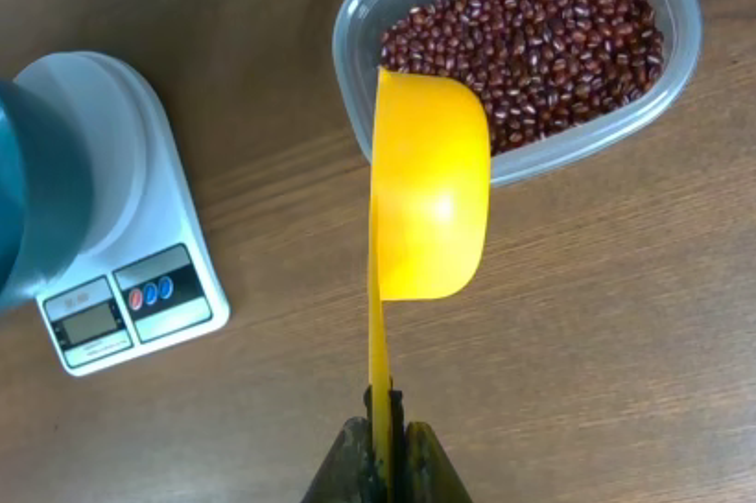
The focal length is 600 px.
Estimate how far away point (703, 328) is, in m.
0.31
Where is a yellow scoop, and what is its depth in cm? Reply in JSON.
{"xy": [428, 183], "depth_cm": 12.4}
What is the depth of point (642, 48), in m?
0.28
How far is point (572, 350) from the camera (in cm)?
33.8
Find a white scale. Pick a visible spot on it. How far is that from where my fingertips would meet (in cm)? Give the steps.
Where the fingertips would meet: at (395, 450), depth ≈ 9.5 cm
White scale: at (133, 299), depth ≈ 42.1 cm
Ahead = object depth - fingertip depth = 42.1 - 9.5 = 32.6 cm
Right of the fingertips ≈ -18.5 cm
Down from the fingertips ≈ 1.4 cm
Total distance = √(ahead² + right² + down²) = √(32.6² + (-18.5)² + 1.4²) = 37.5 cm
